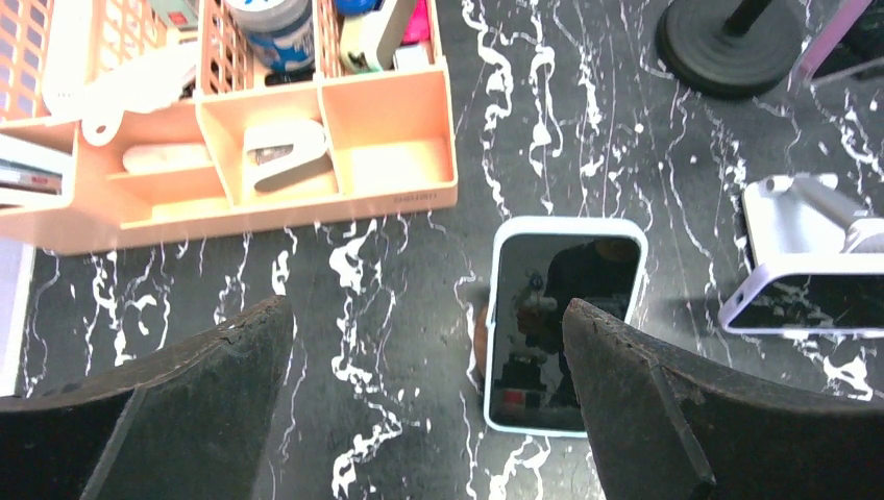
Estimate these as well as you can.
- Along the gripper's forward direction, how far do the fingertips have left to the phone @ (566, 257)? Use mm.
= 61
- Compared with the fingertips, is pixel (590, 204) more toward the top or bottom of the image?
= Top.
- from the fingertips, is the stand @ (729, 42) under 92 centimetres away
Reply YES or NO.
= YES.
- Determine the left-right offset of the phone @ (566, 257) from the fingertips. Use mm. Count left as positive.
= -69
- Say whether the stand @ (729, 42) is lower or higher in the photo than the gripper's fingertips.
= Higher.
